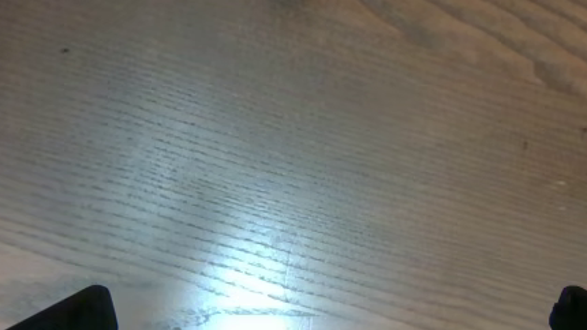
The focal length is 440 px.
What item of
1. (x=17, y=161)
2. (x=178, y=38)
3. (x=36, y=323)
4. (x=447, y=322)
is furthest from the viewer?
(x=447, y=322)

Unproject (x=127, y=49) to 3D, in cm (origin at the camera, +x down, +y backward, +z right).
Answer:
(-6.1, -23.9, -8.6)

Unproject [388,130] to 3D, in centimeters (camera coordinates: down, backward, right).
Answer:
(-2.0, -25.4, 5.6)

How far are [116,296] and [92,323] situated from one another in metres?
0.213

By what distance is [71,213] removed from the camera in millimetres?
268

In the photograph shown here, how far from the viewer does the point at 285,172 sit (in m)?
0.262

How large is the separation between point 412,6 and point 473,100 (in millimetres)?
65

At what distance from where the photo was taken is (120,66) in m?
0.241

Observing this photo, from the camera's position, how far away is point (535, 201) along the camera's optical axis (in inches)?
10.64

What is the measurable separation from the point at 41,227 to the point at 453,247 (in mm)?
250

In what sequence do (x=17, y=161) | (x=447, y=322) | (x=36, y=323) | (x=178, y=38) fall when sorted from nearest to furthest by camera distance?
(x=36, y=323) < (x=178, y=38) < (x=17, y=161) < (x=447, y=322)

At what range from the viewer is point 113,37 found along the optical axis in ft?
0.777

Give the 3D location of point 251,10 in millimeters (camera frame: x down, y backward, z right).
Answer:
(-81, -233, -21)

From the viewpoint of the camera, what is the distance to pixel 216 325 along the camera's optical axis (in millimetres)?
294

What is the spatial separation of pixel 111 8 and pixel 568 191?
288 millimetres

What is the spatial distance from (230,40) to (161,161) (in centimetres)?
7.9

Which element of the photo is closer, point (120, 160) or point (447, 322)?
point (120, 160)

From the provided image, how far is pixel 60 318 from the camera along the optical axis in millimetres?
82

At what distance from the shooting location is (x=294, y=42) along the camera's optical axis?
23.8cm

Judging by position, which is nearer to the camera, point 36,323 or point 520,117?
point 36,323

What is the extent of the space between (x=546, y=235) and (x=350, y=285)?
133mm

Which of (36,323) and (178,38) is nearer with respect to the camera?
(36,323)

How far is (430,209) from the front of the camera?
27.1 cm
